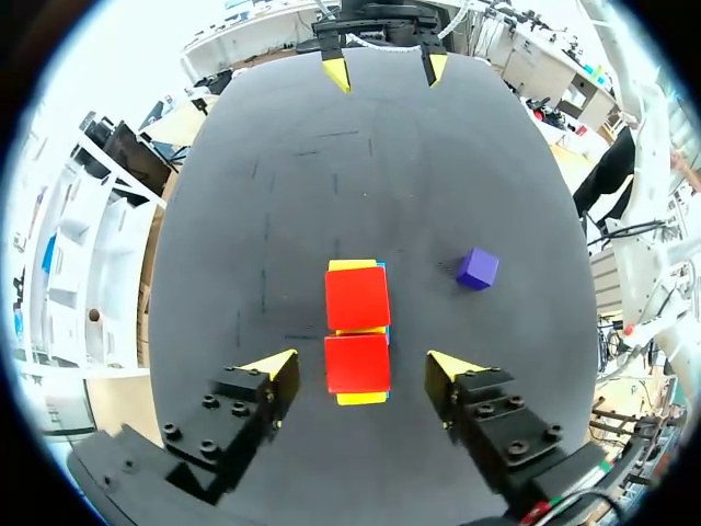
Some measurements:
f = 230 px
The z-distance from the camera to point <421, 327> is 22.1 centimetres.
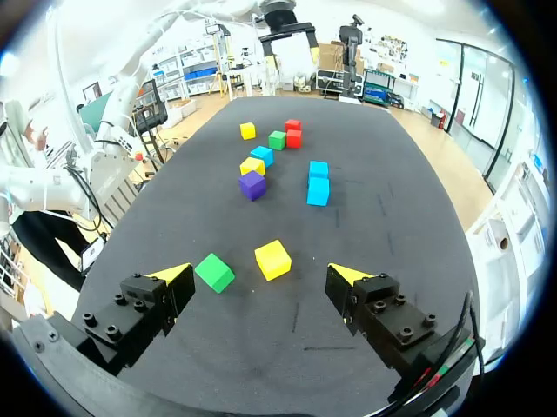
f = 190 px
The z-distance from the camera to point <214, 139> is 44.7 centimetres.
